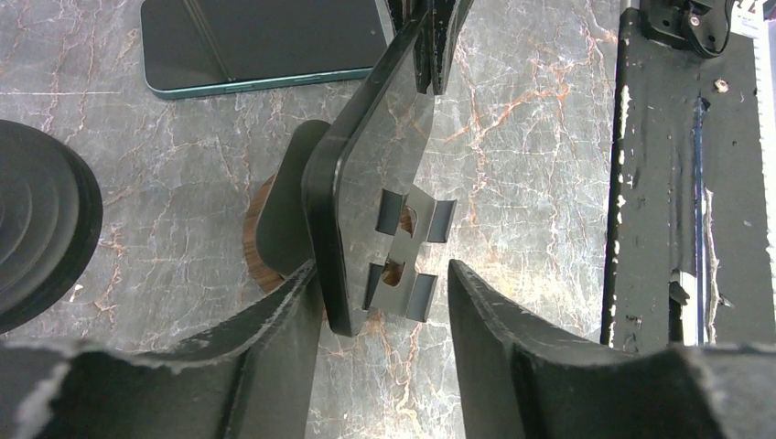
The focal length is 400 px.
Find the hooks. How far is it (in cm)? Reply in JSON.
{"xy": [420, 294], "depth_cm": 20.6}
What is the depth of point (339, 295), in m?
0.11
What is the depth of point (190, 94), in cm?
23.2
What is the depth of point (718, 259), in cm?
26.2
